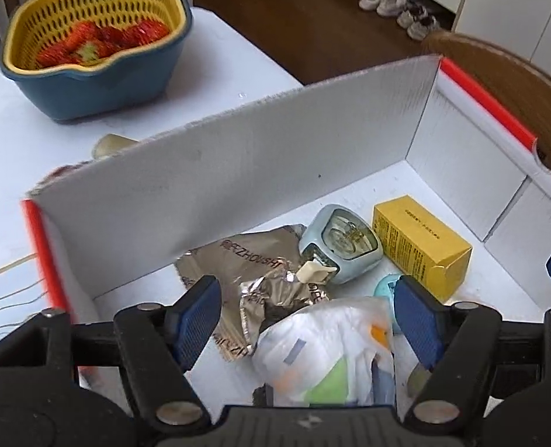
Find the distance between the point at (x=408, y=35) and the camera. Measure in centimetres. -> roughly 192.8 cm
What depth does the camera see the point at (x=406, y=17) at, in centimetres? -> roughly 189.3 cm
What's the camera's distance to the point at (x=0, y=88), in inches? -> roughly 15.7 in
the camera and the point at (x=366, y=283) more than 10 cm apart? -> yes
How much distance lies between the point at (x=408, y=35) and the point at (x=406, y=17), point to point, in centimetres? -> roughly 8.9 cm
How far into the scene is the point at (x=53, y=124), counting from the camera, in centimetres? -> roughly 37.1 cm
